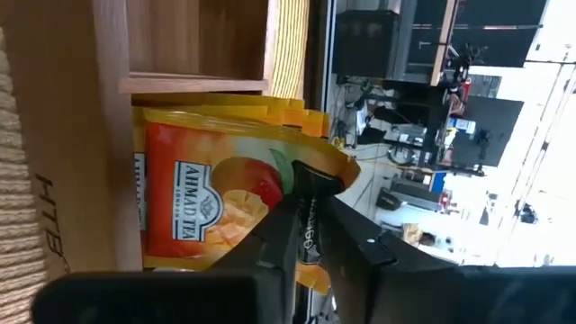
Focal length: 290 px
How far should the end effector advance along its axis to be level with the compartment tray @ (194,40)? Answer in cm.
Still 5.4 centimeters.
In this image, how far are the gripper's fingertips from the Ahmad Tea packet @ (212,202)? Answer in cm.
Looks like 3.7 centimeters.
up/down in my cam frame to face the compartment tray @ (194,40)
Up, in its own frame.
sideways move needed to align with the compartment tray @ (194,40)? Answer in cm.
5.4 centimeters to the left, approximately.
